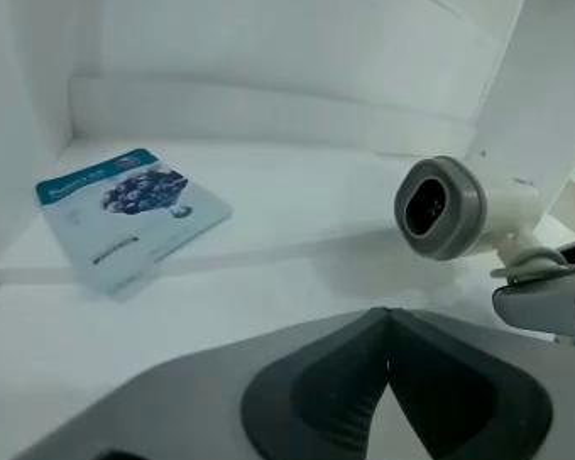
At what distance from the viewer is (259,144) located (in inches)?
13.24

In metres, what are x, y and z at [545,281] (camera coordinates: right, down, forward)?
(0.143, 0.039, 0.099)

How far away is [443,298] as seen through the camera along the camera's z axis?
0.188m

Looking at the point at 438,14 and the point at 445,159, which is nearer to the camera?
the point at 445,159

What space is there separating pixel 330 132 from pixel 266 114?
100mm

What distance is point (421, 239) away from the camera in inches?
5.82

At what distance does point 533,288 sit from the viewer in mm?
102

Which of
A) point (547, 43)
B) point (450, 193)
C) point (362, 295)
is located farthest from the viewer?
point (547, 43)

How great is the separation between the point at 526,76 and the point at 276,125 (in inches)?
18.94

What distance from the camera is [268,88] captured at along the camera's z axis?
31.5 cm

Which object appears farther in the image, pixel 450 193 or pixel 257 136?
pixel 257 136

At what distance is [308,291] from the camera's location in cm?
18.6

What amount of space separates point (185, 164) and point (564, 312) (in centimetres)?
32.9

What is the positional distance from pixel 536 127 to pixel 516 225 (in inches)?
15.00

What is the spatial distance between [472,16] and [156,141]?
1.762ft

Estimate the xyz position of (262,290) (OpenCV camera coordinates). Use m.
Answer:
(-0.017, 0.041, 0.183)

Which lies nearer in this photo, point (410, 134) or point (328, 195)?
point (328, 195)

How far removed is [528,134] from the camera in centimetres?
31.0

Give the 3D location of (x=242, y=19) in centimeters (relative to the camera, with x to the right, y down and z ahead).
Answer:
(-7.3, -24.2, 25.7)

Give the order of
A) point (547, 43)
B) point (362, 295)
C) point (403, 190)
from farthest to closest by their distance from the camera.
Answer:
point (547, 43), point (362, 295), point (403, 190)

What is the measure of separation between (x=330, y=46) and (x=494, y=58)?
1.215ft

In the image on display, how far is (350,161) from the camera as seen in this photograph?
347mm

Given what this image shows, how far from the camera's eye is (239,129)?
12.95 inches
